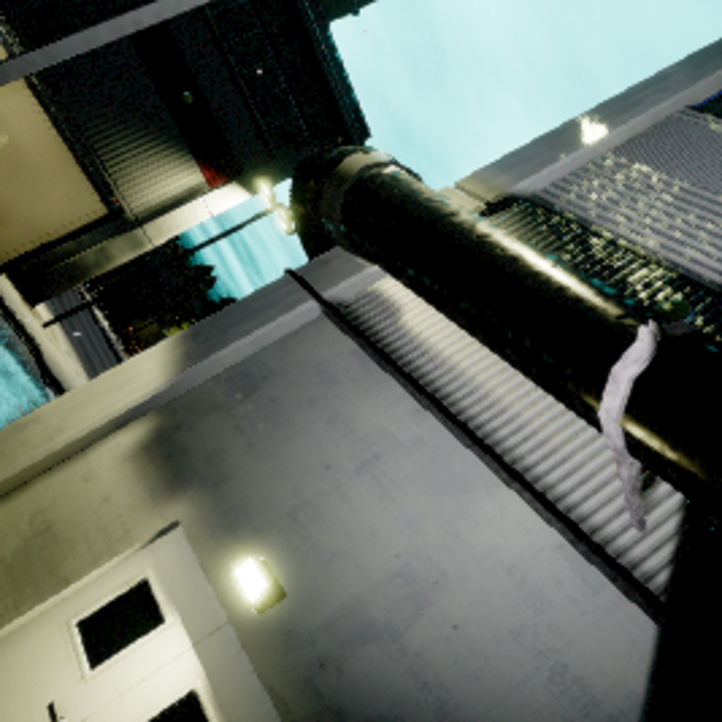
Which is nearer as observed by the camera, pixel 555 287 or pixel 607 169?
pixel 555 287

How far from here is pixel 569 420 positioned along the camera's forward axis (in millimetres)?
7821

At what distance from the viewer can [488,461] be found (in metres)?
7.63

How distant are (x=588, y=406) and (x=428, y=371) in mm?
3162

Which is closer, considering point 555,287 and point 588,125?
point 555,287

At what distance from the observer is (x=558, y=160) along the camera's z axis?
11441mm

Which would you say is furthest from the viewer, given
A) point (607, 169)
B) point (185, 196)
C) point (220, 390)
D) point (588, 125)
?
point (185, 196)

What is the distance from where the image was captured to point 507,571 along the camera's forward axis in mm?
6785

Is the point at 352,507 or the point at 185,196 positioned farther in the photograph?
the point at 185,196

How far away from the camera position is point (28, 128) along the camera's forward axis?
13.7 m

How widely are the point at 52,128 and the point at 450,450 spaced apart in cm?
861

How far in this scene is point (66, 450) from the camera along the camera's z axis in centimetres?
1038

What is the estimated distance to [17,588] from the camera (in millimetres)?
8994

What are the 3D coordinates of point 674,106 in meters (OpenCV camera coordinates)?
(4.52, -3.66, 11.79)

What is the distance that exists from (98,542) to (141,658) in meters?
1.64

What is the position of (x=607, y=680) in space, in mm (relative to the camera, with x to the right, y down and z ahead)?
(1708, 2208, 5716)

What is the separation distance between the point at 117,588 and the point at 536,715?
434cm

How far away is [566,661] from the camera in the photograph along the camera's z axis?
5.96 meters

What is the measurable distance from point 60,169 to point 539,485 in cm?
960

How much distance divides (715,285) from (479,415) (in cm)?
286

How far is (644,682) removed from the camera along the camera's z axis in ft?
18.3

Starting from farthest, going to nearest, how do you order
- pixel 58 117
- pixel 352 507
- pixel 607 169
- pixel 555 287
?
pixel 58 117, pixel 607 169, pixel 352 507, pixel 555 287

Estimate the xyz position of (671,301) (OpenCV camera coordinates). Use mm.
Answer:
(3160, -607, 8303)
